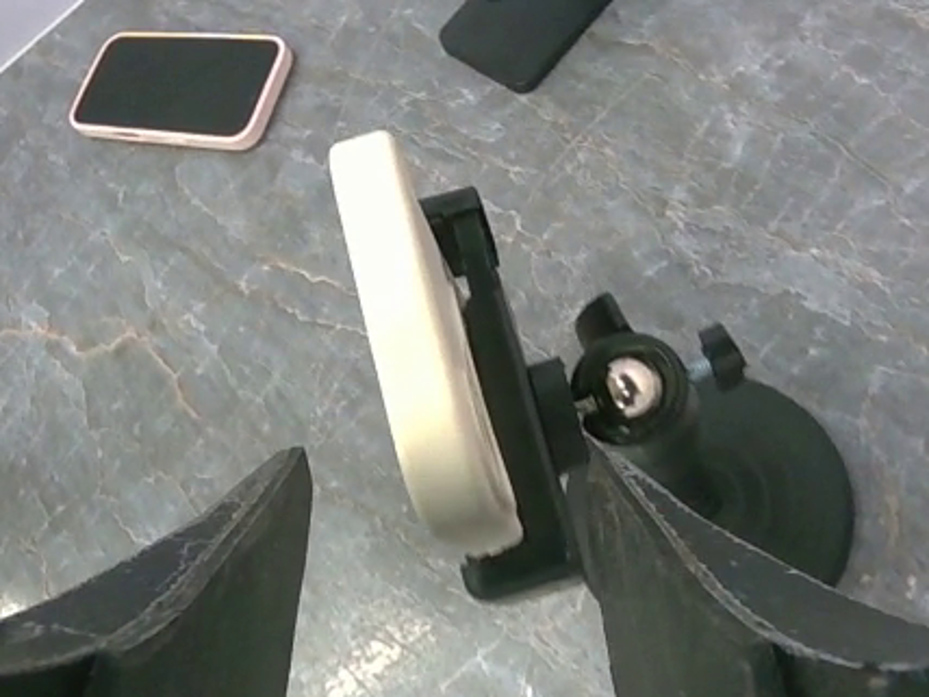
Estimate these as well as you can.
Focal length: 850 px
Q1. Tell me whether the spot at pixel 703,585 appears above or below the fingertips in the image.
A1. Below

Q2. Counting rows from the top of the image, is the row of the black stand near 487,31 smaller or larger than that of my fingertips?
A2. Smaller

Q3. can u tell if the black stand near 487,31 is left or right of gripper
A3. Right

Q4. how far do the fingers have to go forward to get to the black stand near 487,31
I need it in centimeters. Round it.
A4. 35 cm

